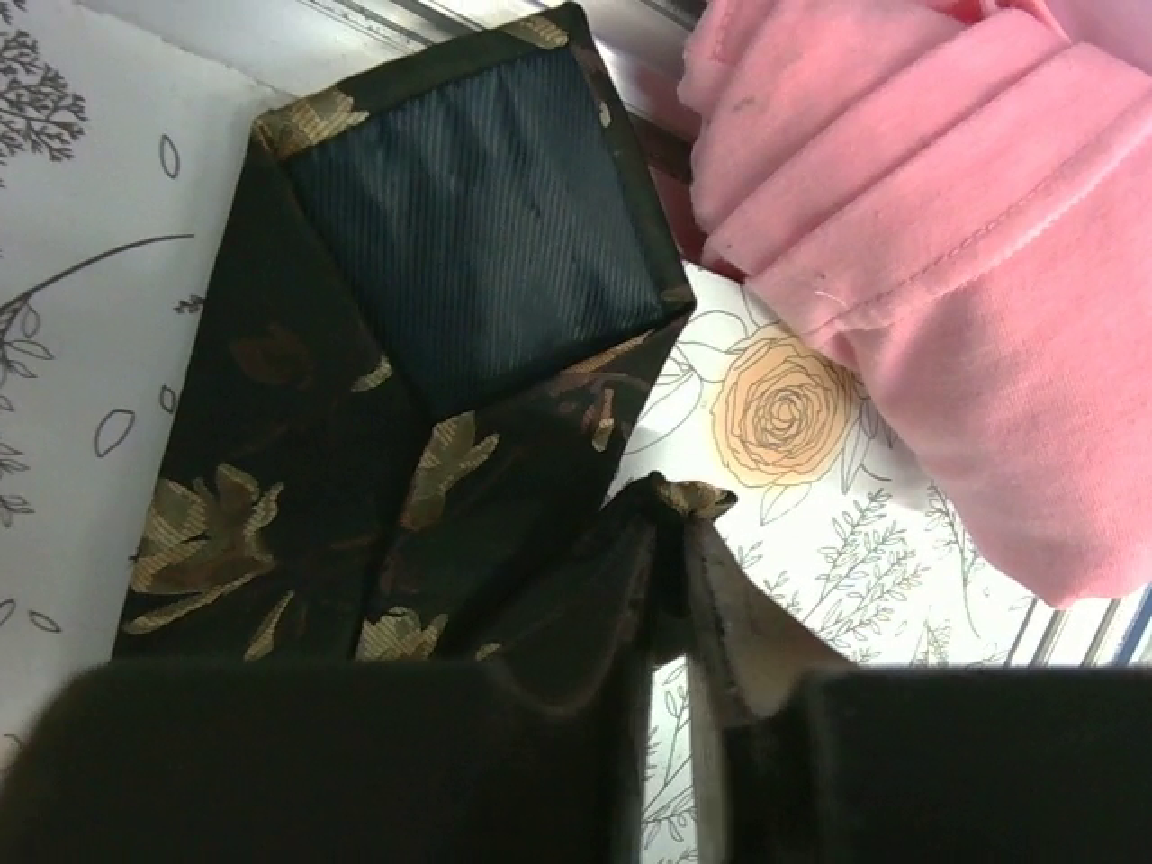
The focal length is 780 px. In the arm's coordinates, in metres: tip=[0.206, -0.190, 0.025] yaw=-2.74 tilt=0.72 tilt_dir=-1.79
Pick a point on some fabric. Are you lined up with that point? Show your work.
Fabric: at (1048, 260)
Where the gripper would land, going straight down: (672, 536)
Gap right in the picture ≈ 0.061 m
Gap up in the picture ≈ 0.051 m
Picture right, in the arm's axes = (cos(yaw), sin(yaw)) = (cos(-2.74), sin(-2.74)) = (-0.920, -0.391)
Picture up, in the arm's axes = (-sin(yaw), cos(yaw)) = (0.391, -0.920)
Move = gap right × picture right + gap up × picture up = 0.061 × (-0.920, -0.391) + 0.051 × (0.391, -0.920) = (-0.036, -0.071) m
New position = tip + move = (0.206, -0.190) + (-0.036, -0.071) = (0.170, -0.261) m
Distance to move = √((-0.036)² + (-0.071)²) = 0.080 m
Lined up (within 0.02 m)? 0.080 ≥ 0.02, so no
